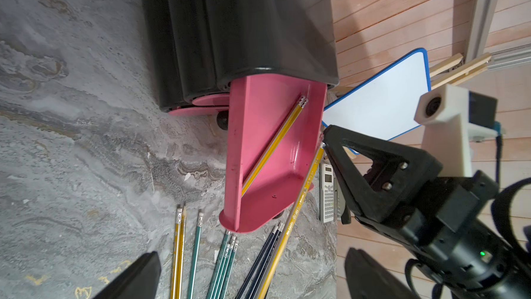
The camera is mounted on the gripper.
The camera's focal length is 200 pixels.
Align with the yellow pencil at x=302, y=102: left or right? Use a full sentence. The yellow pencil at x=302, y=102 lies to the gripper's right.
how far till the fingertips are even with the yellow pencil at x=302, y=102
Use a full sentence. The axial distance from the jaws to the yellow pencil at x=302, y=102 is 21.9 cm.
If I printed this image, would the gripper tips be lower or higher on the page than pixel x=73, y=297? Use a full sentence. In the image, the gripper tips appear higher than pixel x=73, y=297.
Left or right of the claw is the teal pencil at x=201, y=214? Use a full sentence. To center on the teal pencil at x=201, y=214, the arm must translate left.
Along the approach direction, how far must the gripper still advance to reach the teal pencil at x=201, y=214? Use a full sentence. The remaining forward travel before the fingers are even with the teal pencil at x=201, y=214 is 16.1 cm.
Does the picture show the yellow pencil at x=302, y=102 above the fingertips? Yes.
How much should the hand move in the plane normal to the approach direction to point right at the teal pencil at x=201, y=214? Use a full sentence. In gripper coordinates, pointing the fingers straight at the teal pencil at x=201, y=214 calls for a shift of 7.6 cm left and 13.4 cm down.
